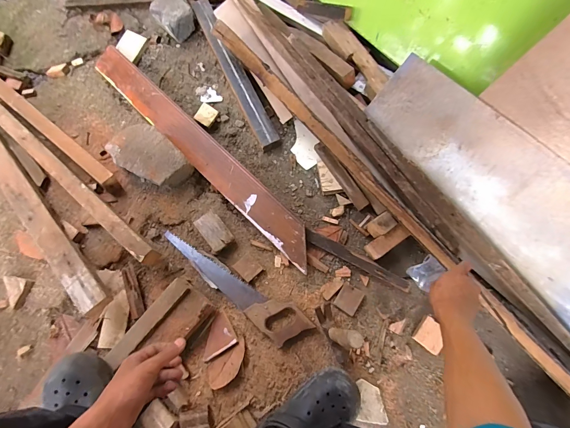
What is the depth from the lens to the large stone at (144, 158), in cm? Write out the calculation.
Edge pixels: (120, 130), (178, 185)
True size parallel to the image plane ≈ 21.0 cm
Size in pixels = √((178 - 120)² + (185 - 130)²) = 80 px
Focal length ≈ 300 px
Depth = focal length × true size / size in pixels = 300 × 21.0 / 80 = 78.8 cm
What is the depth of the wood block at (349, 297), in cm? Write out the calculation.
Edge pixels: (358, 288), (344, 312)
True size parallel to the image plane ≈ 6.4 cm
Size in pixels = √((358 - 344)² + (312 - 288)²) = 28 px
Depth = focal length × true size / size in pixels = 300 × 6.4 / 28 = 68.6 cm
